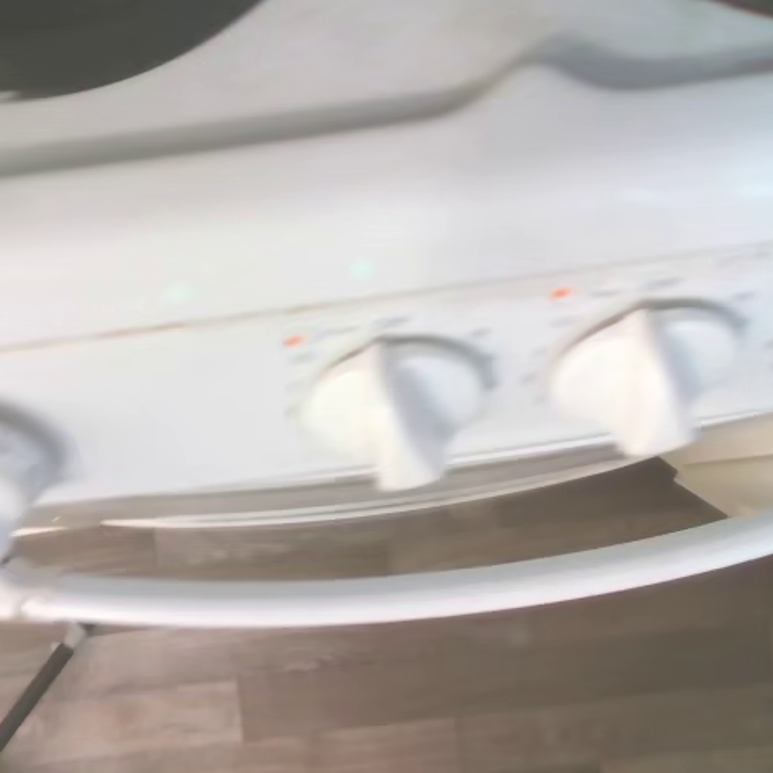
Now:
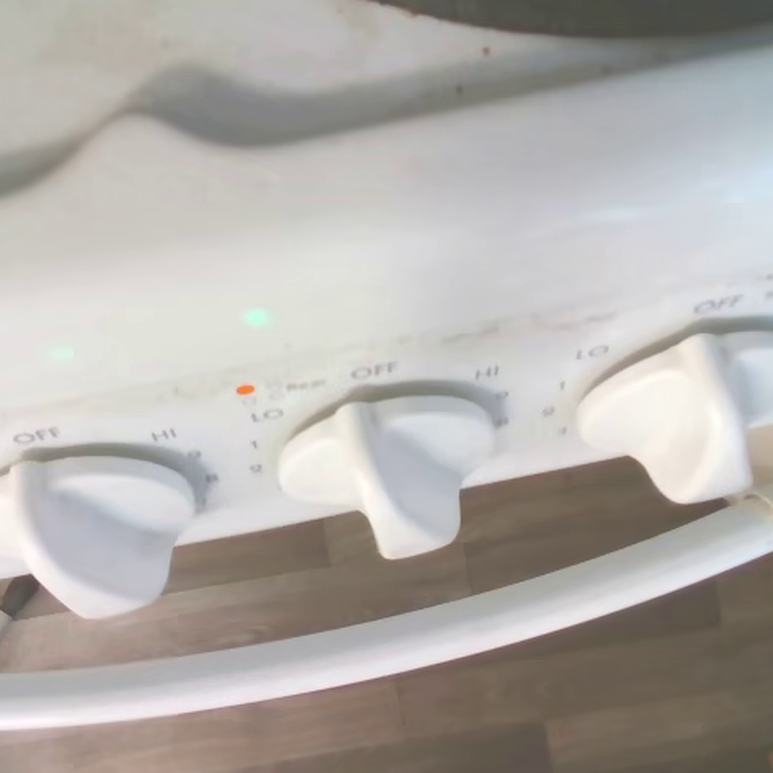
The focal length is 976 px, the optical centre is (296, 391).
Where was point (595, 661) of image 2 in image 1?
[652, 707]
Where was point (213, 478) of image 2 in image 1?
[495, 384]
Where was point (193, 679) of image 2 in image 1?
[411, 591]
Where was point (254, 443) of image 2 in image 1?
[542, 349]
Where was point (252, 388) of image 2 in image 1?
[565, 292]
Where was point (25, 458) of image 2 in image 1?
[378, 341]
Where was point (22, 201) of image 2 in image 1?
[439, 124]
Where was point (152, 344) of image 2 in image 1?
[517, 240]
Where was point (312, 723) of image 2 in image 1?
[372, 754]
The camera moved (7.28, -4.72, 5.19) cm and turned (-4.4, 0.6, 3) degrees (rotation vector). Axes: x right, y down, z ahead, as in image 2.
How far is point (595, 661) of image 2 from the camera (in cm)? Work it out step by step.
In image 1: (652, 707)
Lens distortion: small
Corrected for the turn = (652, 707) rotated by (4.4, -0.6, -3) degrees = (647, 607)
Disparity in y = 607 − 661 = -54 px
Pixels from centre = 607 − 391 = 216 px
Depth = (focal length × move down − pixels from centre × move ahead) ÷ disparity = (976 × (-4.72) − 216 × 5.19) ÷ (-54) = (-4606.72 − 1121.04) ÷ (-54) = -5727.76 ÷ (-54) = 106.1 cm
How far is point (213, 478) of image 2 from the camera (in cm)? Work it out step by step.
In image 1: (495, 384)
Lens distortion: small
Corrected for the turn = (495, 384) rotated by (4.4, -0.6, -3) degrees = (483, 299)
Disparity in x = 483 − 213 = 270 px
Pixels from centre = 483 − 296 = 187 px
Depth = (focal length × move right − pixels from centre × move ahead) ÷ disparity = (976 × 7.28 − 187 × 5.19) ÷ 270 = (7105.28 − 970.53) ÷ 270 = 6134.75 ÷ 270 = 22.7 cm
